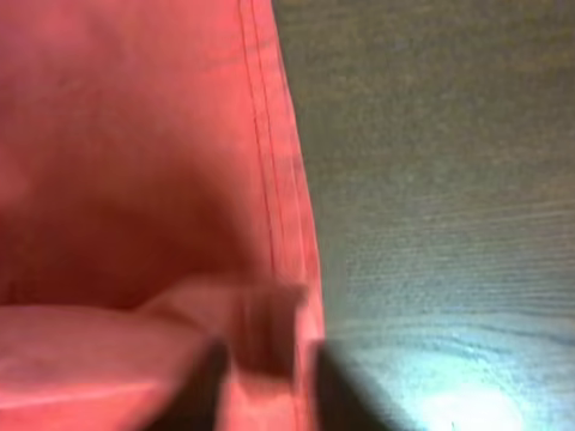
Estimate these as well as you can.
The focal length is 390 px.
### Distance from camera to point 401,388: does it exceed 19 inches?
No

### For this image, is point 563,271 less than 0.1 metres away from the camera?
No

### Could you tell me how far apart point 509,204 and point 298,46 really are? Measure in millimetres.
127 millimetres

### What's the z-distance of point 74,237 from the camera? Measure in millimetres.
192 millimetres

